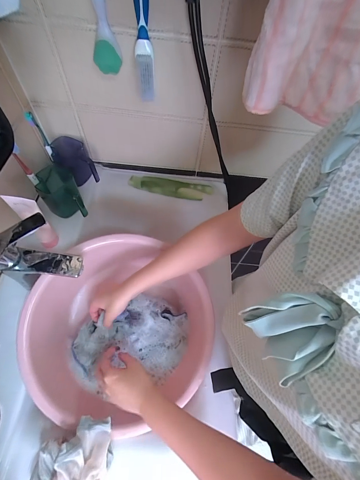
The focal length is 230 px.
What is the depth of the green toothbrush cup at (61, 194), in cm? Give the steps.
Opposite edges: (52, 163), (84, 217)
Actual span ≈ 14.9 cm
Span in pixels = √((84 − 52)² + (217 − 163)²) = 63 px
Distance = focal length × actual span / span in pixels = 230 × 14.9 / 63 = 54.4 cm
